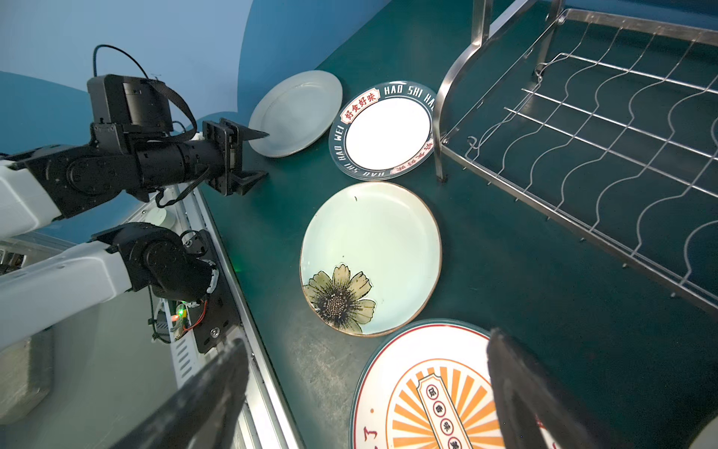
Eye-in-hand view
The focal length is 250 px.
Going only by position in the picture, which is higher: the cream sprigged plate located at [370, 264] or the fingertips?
the cream sprigged plate located at [370, 264]
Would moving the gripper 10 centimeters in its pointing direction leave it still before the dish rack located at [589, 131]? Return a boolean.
true
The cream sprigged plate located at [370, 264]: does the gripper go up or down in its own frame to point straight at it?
down
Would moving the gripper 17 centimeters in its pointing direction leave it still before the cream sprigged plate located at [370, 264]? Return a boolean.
true
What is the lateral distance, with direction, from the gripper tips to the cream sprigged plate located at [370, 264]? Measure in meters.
0.014 meters right
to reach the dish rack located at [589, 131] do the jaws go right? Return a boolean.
true
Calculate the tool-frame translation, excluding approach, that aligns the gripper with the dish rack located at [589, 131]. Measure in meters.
0.295 meters right, then 0.027 meters up
